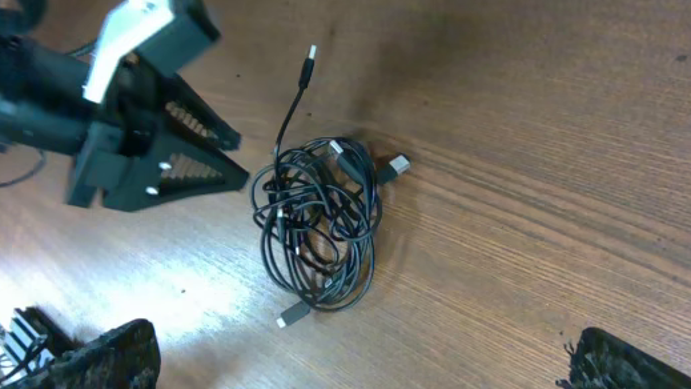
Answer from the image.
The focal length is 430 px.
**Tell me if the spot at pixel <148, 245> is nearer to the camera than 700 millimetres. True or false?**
True.

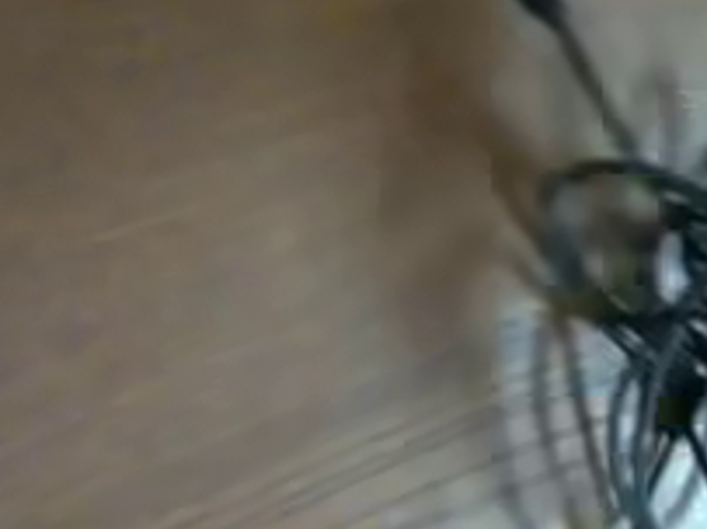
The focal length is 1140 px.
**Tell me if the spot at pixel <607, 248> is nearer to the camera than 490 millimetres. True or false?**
True.

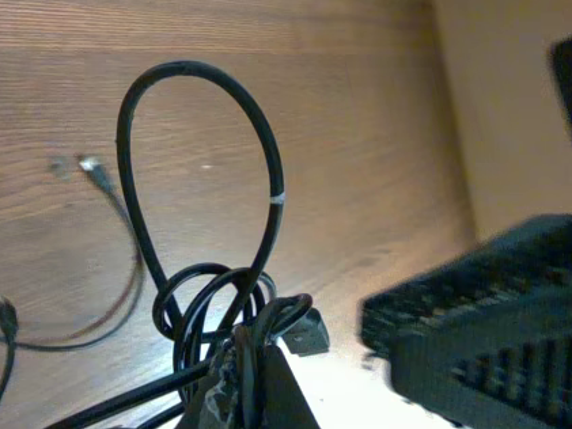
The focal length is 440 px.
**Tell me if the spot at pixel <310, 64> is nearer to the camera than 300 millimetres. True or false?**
False.

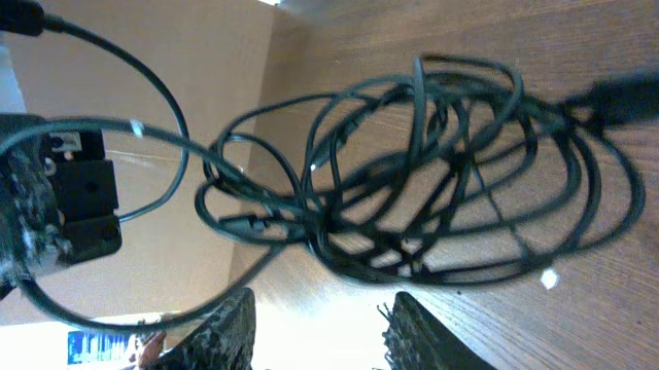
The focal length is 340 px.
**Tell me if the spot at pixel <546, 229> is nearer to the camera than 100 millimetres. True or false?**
False.

